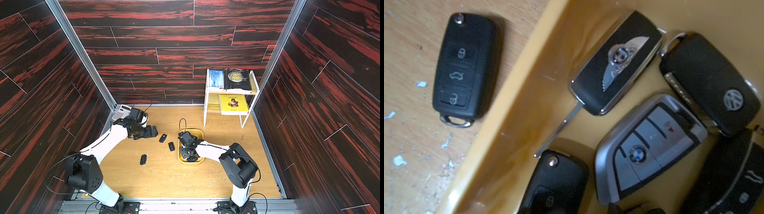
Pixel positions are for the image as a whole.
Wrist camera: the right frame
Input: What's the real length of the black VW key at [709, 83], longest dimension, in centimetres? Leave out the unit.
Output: 6
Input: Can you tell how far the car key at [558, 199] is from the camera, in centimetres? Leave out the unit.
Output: 10
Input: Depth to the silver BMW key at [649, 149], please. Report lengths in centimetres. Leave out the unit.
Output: 10
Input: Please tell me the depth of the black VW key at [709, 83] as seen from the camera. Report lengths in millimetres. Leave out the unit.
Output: 105
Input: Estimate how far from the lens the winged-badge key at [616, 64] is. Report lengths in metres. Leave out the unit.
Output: 0.10
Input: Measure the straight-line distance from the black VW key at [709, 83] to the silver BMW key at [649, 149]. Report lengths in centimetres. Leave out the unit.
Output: 5
